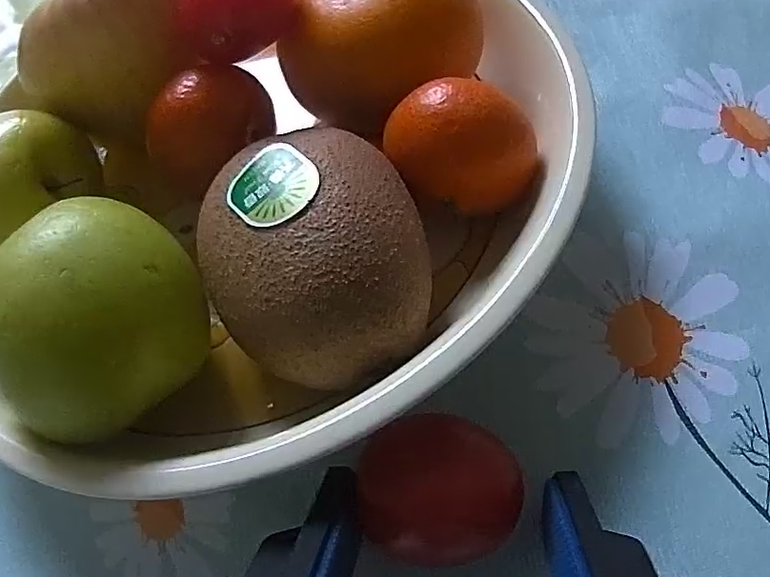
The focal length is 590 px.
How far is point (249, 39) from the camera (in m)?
0.13
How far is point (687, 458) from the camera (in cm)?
13.0
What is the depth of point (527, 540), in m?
0.12
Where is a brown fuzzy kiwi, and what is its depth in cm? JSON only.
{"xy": [323, 297], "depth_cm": 10.7}
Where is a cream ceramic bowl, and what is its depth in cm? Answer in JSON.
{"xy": [233, 426], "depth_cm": 12.5}
